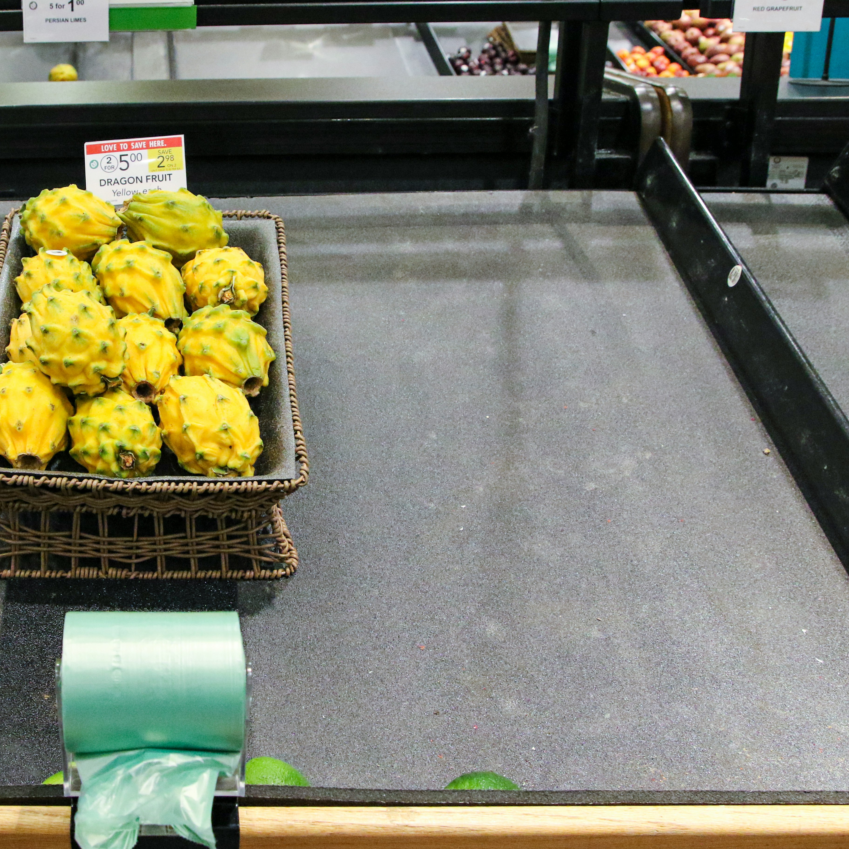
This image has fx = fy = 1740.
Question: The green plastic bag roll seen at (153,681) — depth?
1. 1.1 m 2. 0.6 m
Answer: 1

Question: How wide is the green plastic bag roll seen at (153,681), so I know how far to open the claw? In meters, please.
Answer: 0.1 m

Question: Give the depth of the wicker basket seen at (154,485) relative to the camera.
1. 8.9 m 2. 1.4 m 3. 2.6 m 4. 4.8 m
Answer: 2

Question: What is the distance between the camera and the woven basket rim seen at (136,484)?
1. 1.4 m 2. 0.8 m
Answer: 1

